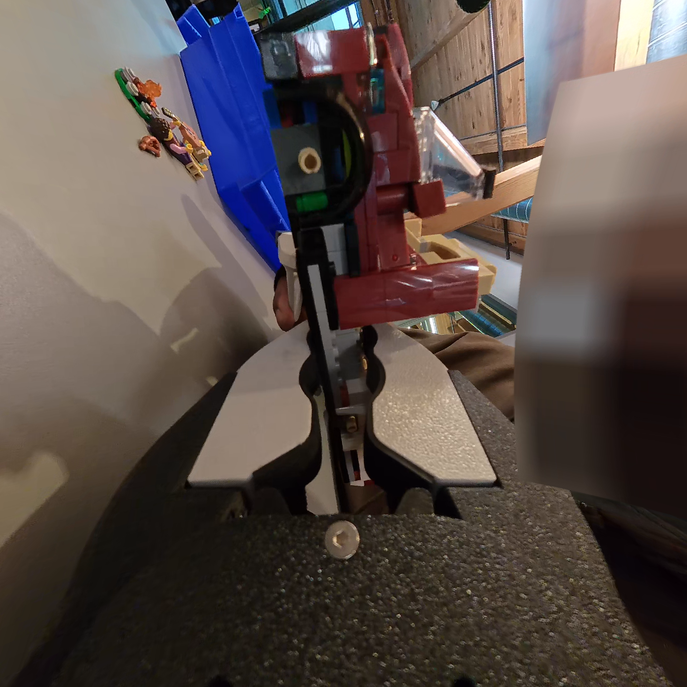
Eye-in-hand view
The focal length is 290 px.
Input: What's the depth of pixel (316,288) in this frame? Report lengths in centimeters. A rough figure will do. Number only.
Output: 9
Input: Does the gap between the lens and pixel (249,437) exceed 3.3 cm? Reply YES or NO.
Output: YES.
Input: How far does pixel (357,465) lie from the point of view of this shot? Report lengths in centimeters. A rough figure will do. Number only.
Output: 12
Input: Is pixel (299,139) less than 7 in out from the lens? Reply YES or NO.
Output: YES.
